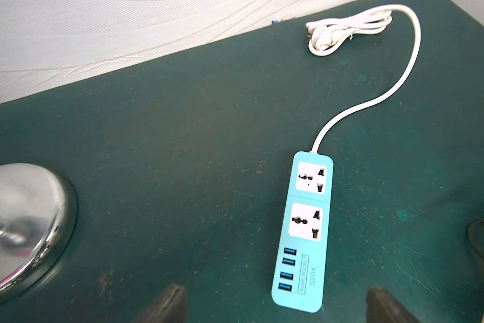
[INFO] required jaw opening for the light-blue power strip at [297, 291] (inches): 1.9
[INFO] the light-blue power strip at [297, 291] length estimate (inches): 6.2
